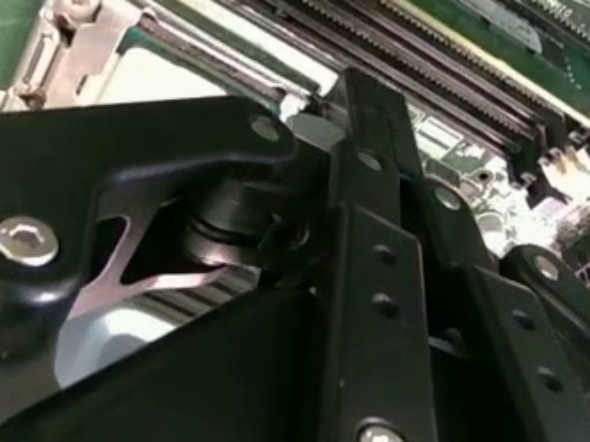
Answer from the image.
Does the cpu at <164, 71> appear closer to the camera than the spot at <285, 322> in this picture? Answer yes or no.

No

